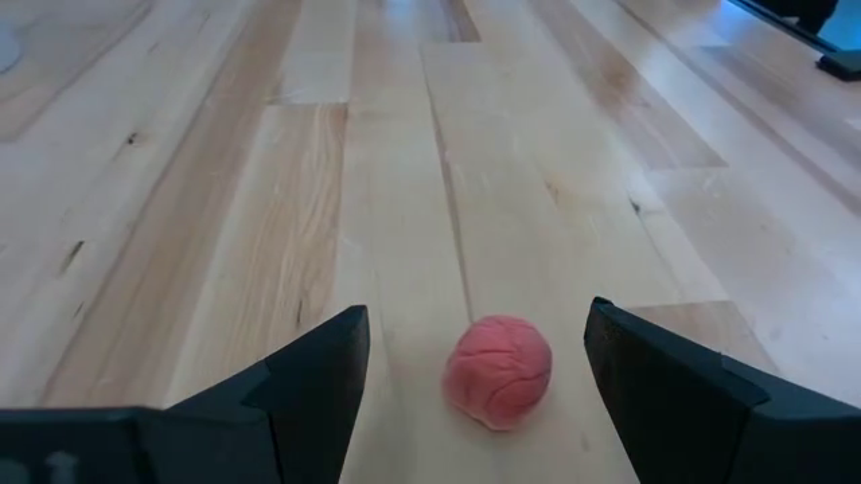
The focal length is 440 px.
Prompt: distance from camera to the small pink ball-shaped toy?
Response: About 4.3 inches from the camera.

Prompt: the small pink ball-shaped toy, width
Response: I'd put it at 1.0 inches.

